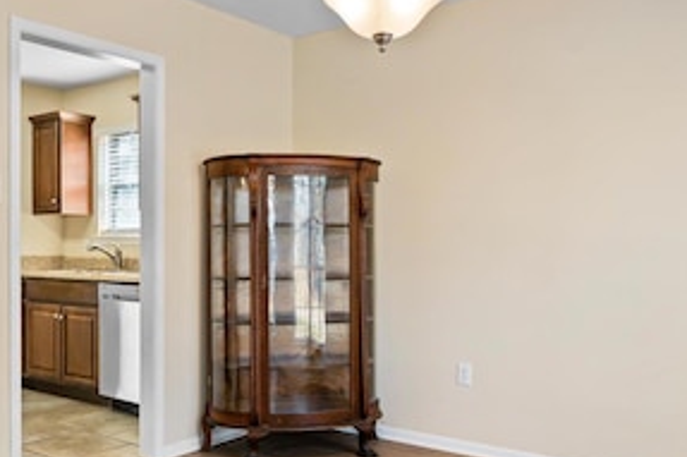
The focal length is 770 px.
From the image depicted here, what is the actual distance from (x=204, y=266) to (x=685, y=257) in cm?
232

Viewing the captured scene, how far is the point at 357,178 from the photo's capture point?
13.6 ft

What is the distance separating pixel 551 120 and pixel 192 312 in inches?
82.0

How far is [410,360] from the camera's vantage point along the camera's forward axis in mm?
4377

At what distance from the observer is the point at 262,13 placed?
432 centimetres

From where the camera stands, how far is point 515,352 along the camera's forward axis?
13.3ft

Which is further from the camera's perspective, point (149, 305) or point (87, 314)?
point (87, 314)

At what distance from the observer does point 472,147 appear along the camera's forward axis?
13.8 ft

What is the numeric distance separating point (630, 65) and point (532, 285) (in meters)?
1.13

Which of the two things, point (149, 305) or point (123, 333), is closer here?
point (149, 305)

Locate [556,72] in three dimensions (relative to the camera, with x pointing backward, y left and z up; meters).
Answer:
(-3.95, -1.02, 0.76)

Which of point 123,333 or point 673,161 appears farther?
point 123,333

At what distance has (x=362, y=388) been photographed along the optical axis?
409 cm

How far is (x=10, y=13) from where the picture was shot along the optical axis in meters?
3.07

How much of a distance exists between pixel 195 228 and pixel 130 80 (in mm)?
2145

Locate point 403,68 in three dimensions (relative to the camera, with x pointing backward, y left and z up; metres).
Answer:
(-4.44, -0.32, 0.90)

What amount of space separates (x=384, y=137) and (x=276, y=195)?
83cm

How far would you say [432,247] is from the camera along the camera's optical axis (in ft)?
14.2

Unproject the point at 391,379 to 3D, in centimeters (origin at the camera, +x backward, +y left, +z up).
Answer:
(-445, -25, -86)

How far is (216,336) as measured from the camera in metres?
4.04

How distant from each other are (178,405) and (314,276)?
100 centimetres
